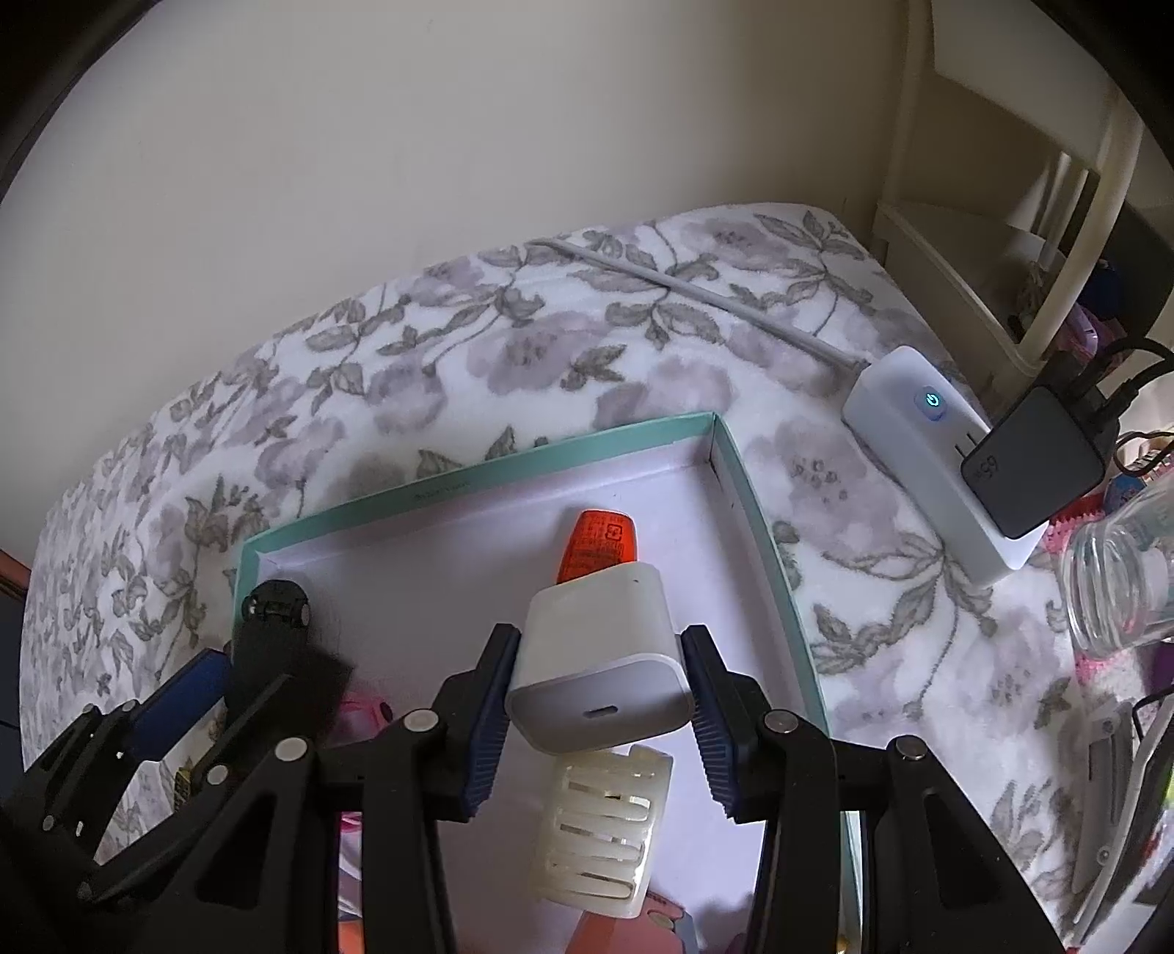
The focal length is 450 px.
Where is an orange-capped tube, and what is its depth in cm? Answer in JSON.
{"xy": [598, 546], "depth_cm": 15.8}
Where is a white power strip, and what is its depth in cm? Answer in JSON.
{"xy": [932, 456], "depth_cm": 15.0}
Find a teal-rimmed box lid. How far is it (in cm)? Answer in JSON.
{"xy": [484, 481], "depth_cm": 17.8}
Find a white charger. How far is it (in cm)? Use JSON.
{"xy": [598, 660], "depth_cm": 9.3}
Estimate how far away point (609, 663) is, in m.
0.09
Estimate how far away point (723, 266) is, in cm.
24.8
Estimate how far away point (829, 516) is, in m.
0.17
